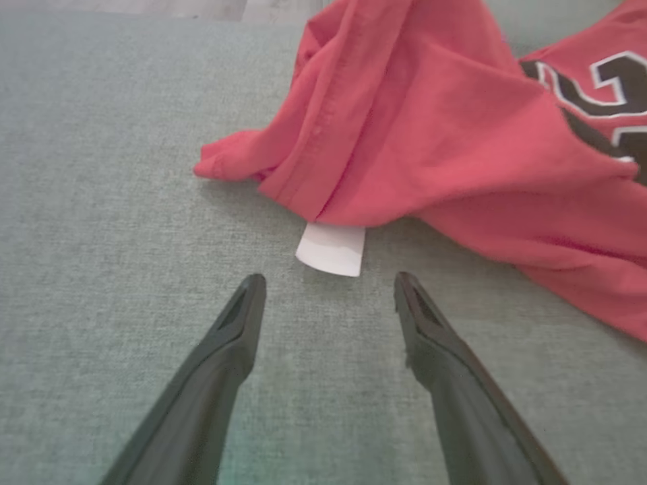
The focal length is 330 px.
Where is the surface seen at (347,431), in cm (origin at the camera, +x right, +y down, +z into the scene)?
(0.8, 6.1, 10.2)

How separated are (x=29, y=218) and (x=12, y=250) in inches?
0.60

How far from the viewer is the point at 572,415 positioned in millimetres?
112

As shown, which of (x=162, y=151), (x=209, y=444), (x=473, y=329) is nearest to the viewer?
(x=209, y=444)

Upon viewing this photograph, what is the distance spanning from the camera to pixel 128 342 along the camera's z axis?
108mm

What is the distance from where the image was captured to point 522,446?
52 millimetres

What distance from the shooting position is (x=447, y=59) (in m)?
0.110

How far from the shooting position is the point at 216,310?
11.8 cm

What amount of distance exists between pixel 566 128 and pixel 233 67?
0.191 meters

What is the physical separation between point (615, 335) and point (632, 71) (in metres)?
0.126

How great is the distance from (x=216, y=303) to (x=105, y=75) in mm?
168

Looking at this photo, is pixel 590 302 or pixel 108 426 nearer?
pixel 108 426

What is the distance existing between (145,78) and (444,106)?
176mm

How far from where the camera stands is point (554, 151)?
0.104 m

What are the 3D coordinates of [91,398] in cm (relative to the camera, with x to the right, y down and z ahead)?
(-7.2, 4.9, 9.9)

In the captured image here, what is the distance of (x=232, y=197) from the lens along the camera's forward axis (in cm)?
14.7

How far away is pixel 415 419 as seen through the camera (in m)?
0.106

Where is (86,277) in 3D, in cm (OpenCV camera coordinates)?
(-8.7, 1.3, 12.0)

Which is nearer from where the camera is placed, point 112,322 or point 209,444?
point 209,444

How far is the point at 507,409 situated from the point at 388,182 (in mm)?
80

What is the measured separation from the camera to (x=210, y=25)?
256 mm

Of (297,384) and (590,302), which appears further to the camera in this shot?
(590,302)

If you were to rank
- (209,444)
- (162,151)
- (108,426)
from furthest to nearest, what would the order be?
(162,151), (108,426), (209,444)
